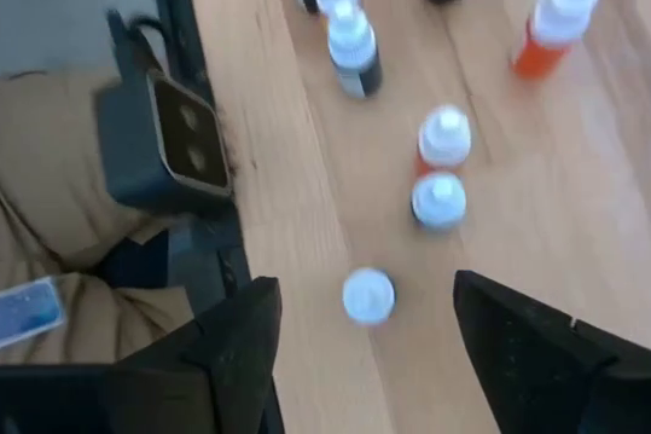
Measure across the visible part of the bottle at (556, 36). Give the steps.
Physical span ≈ 1.8 cm
Endpoints: (528, 22), (572, 45)
Span in pixels = √((572 − 528)² + (45 − 22)²) = 50 px
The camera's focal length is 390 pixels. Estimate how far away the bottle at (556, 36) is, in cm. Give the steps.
Distance from the camera = focal length × physical span / span in pixels = 390 × 1.8 / 50 = 14.0 cm
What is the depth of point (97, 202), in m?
0.50
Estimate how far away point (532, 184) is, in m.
0.16
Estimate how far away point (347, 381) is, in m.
0.16
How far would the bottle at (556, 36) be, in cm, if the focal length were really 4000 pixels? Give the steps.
Distance from the camera = focal length × physical span / span in pixels = 4000 × 1.8 / 50 = 144.0 cm
